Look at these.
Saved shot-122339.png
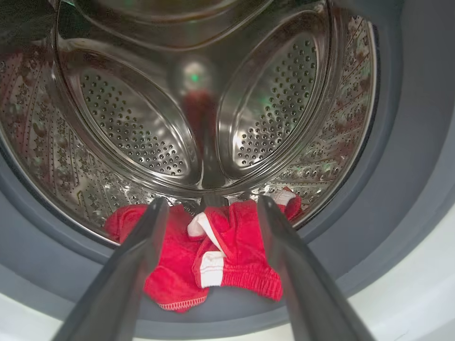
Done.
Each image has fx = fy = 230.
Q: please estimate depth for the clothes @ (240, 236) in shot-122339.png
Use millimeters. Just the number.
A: 204
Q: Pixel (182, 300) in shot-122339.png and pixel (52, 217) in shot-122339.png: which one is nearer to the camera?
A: pixel (182, 300) in shot-122339.png
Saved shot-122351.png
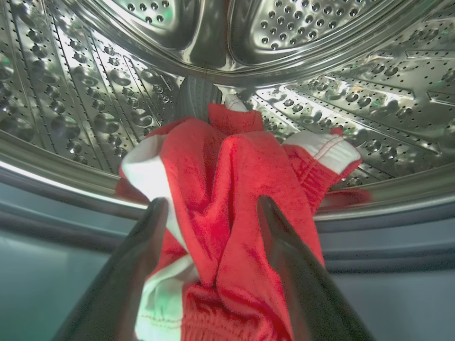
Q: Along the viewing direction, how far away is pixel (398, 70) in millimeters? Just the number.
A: 257
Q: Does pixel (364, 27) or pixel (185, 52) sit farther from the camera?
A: pixel (185, 52)
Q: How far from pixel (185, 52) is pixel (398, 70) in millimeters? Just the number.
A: 258
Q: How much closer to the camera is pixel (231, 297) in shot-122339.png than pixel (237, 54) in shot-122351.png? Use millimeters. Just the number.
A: 140
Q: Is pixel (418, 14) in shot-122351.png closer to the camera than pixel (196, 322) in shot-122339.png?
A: No
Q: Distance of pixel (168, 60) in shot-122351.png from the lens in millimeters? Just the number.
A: 322
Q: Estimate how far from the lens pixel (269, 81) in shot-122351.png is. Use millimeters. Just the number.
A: 340
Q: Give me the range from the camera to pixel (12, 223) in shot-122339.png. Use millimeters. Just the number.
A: 194
